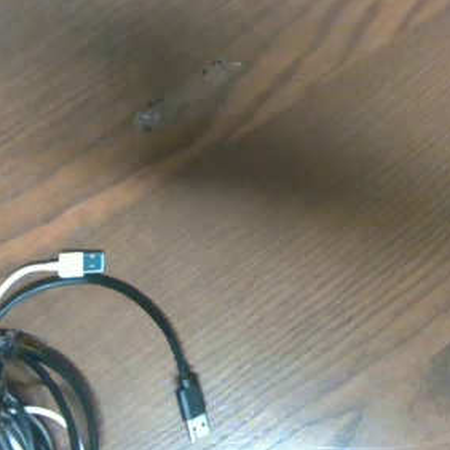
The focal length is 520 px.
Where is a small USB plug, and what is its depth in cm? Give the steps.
Pixel: (187, 393)
Endpoints: (185, 380), (201, 437)
Size in pixels = sqrt((201 - 185)^2 + (437 - 380)^2) = 59 px
Physical size: about 3.3 cm
Depth = focal length * physical size / size in pixels = 520 * 3.3 / 59 = 29.1 cm
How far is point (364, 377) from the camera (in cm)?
30.8
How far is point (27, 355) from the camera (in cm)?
30.6
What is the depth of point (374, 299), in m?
0.319
